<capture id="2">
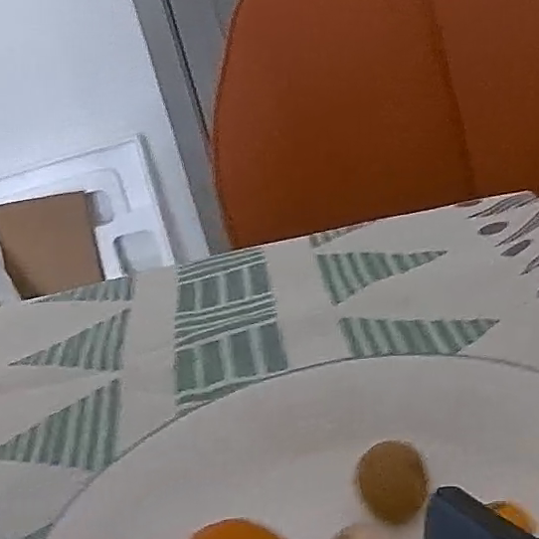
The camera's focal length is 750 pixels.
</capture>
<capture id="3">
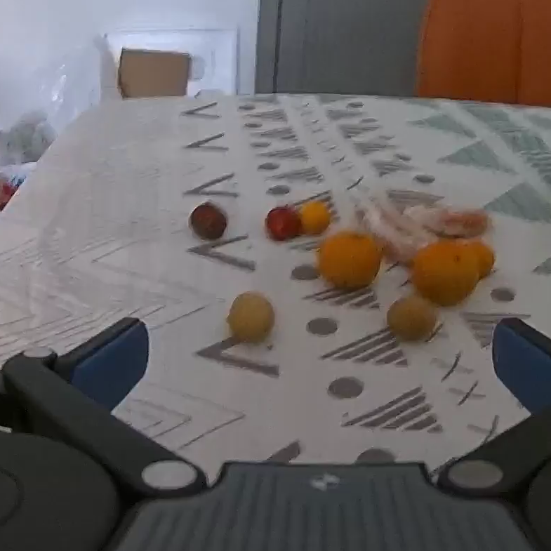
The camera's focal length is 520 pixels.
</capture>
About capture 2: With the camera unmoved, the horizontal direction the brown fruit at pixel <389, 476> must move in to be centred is left.
